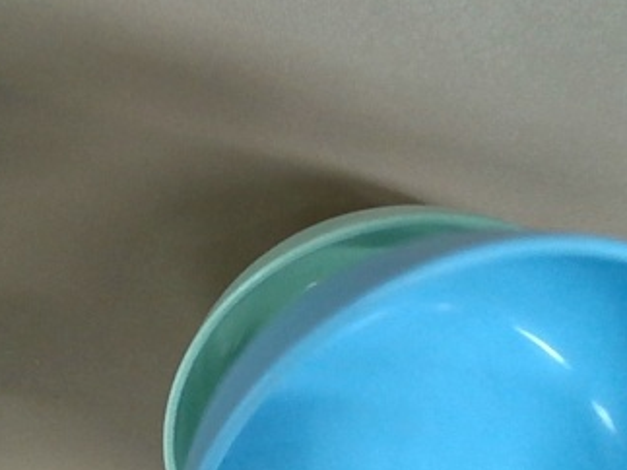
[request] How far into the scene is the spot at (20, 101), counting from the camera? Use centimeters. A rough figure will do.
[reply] Around 22 cm
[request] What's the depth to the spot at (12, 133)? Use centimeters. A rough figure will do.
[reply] Around 22 cm
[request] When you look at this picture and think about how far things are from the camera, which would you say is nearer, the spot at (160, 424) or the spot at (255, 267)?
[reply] The spot at (255, 267)
